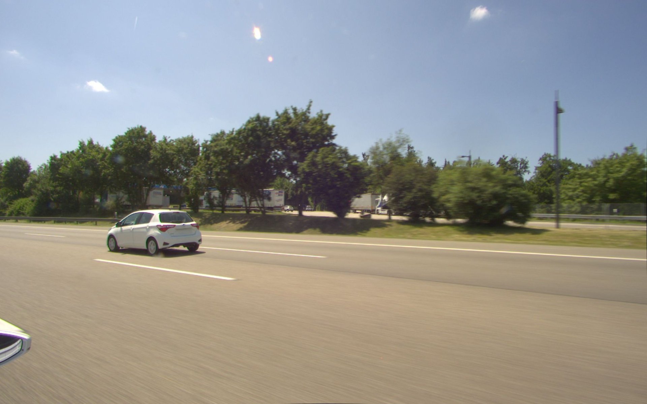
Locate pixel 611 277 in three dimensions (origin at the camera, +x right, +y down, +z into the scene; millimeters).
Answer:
(6156, 1435, 7087)

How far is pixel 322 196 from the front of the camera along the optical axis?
26.1m

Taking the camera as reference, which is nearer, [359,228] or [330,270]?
[330,270]

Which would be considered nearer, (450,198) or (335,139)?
(450,198)

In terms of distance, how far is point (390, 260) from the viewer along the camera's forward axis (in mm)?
9494

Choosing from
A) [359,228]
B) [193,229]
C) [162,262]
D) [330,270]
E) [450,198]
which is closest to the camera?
[330,270]

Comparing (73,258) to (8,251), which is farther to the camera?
(8,251)

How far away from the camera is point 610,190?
35658 mm

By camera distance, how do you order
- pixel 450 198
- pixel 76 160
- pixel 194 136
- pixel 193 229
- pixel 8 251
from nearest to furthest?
1. pixel 193 229
2. pixel 8 251
3. pixel 450 198
4. pixel 194 136
5. pixel 76 160

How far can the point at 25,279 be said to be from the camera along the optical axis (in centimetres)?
718

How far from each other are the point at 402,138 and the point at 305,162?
840 cm

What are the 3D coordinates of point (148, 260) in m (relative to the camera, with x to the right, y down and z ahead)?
(-5.22, 1.48, 9.85)

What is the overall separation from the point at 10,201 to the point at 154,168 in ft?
133

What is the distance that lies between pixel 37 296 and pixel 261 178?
2414 centimetres

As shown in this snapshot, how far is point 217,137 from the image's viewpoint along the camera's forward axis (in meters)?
38.8

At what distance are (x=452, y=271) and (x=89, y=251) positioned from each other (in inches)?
478

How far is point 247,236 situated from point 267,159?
14246 mm

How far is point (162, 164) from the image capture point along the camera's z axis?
40.5 m

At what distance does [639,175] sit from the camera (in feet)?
107

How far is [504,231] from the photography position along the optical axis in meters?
20.1

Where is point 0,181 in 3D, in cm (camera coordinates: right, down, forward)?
(-6057, -484, 6200)

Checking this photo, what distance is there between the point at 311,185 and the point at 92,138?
145ft

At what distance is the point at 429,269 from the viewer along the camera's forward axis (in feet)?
26.5
